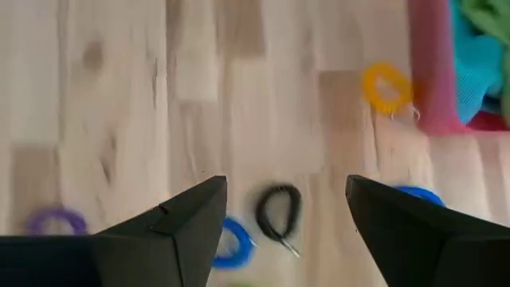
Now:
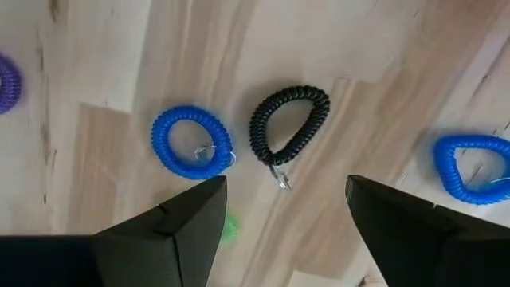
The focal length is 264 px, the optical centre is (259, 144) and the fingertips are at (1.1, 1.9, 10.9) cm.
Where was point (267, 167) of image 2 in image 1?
[279, 243]
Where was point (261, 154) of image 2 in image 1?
[272, 236]
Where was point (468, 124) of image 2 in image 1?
[385, 181]
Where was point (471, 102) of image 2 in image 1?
[379, 169]
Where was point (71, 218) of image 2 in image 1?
out of view
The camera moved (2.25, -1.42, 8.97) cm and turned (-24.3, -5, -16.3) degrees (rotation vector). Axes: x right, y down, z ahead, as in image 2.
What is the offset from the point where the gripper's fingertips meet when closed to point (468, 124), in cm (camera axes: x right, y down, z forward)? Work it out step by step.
In image 1: (385, 181)
Lens distortion: small
Without the rotation = (385, 181) rotated by (24.3, 5, 16.3) degrees = (415, 107)
Parallax in x = 415 − 468 = -53 px
Pixels from centre = 415 − 259 = 156 px
Depth = (focal length × move right − pixels from centre × move ahead) ÷ parallax = (264 × 2.25 − 156 × 8.97) ÷ (-53) = (594 − 1399.32) ÷ (-53) = -805.32 ÷ (-53) = 15.2 cm
Right of the camera ≈ 12.2 cm
Down from the camera ≈ -1.1 cm
Offset = (right, down, depth) − fingertips = (12.2, -1.1, 15.2) − (1.1, 1.9, 10.9) = (11.1, -3.0, 4.3) cm
Between the fingers? no
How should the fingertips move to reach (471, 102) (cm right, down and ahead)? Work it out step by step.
In image 1: (379, 169)
Lens distortion: small
Without the rotation = (379, 169) rotated by (24.3, 5, 16.3) degrees = (415, 94)
Parallax in x = 415 − 471 = -56 px
Pixels from centre = 415 − 259 = 156 px
Depth = (focal length × move right − pixels from centre × move ahead) ÷ parallax = (264 × 2.25 − 156 × 8.97) ÷ (-56) = (594 − 1399.32) ÷ (-56) = -805.32 ÷ (-56) = 14.4 cm
Right of the camera = (x − centre x) × depth ÷ focal length = (471 − 259) × 14.4 ÷ 264 = 11.6 cm
Down from the camera = (y − centre y) × depth ÷ focal length = (102 − 144) × 14.4 ÷ 264 = -2.3 cm
Offset = (right, down, depth) − fingertips = (11.6, -2.3, 14.4) − (1.1, 1.9, 10.9) = (10.5, -4.2, 3.5) cm
Between the fingers? no
